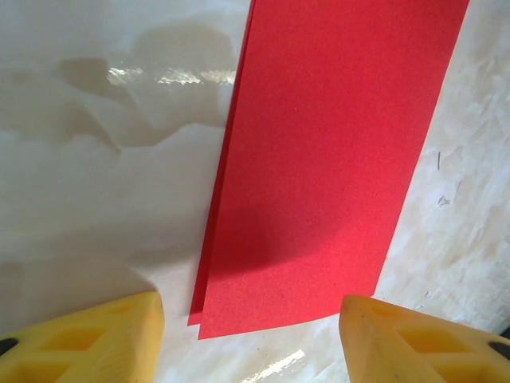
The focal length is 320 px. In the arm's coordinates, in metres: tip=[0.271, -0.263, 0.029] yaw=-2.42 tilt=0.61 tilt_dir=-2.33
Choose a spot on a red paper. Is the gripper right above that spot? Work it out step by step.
Red paper: pixel (339, 83)
Spot straight below the gripper: (226, 280)
Error right in the image ≈ 0.044 m
Error up in the image ≈ 0.061 m
Image right, in the arm's axes = (cos(yaw), sin(yaw)) = (cos(-2.42), sin(-2.42)) = (-0.751, -0.661)
Image up, in the arm's axes = (-sin(yaw), cos(yaw)) = (0.661, -0.751)
Move = error right · image right + error up · image up = 0.044 · (-0.751, -0.661) + 0.061 · (0.661, -0.751) = (0.007, -0.075) m
Goal = tip + move = (0.271, -0.263) + (0.007, -0.075) = (0.278, -0.338) m
Length of the move = √(0.007² + (-0.075)²) = 0.075 m
Lined up (within 0.02 m)? 0.075 ≥ 0.02, so no
